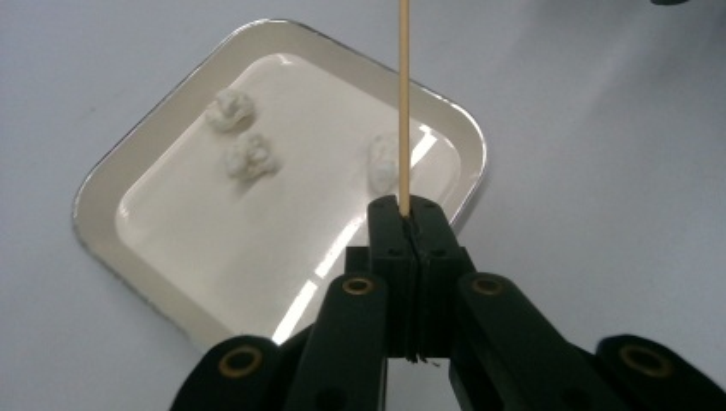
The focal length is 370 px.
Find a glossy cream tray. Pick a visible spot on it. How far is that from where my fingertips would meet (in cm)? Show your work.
Where the fingertips would meet: at (397, 227), depth ≈ 11.2 cm
Glossy cream tray: at (223, 244), depth ≈ 17.2 cm
Forward = object depth − fingertip depth = 17.2 − 11.2 = 6.0 cm
Right of the fingertips ≈ -7.5 cm
Down from the fingertips ≈ 1.2 cm
Straight-line distance = √(forward² + right² + down²) = √(6.0² + (-7.5)² + 1.2²) = 9.7 cm
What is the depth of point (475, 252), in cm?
16.8
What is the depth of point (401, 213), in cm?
10.0
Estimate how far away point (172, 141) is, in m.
0.190
